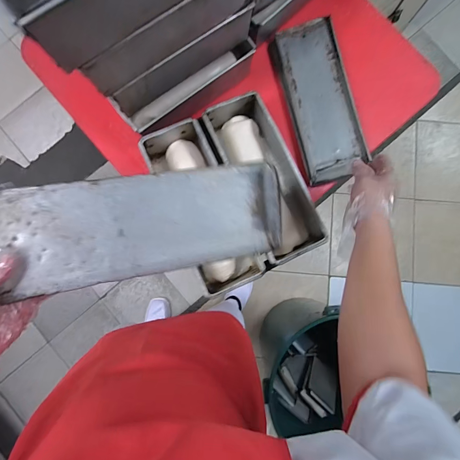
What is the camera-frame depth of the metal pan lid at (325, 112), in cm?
68.6
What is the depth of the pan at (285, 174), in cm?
63.3
